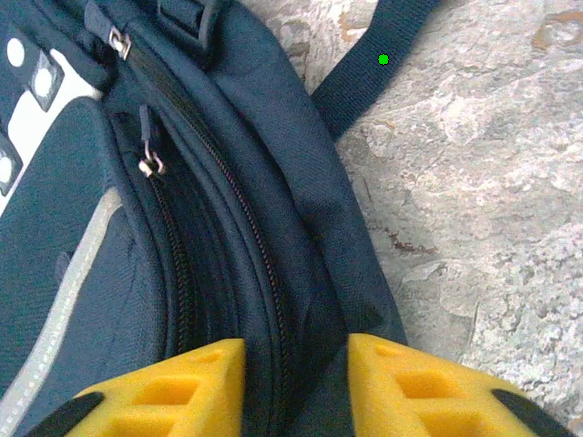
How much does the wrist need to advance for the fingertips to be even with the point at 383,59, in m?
approximately 0.079 m
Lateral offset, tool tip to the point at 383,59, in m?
right by 0.034 m
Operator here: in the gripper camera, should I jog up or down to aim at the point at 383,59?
up
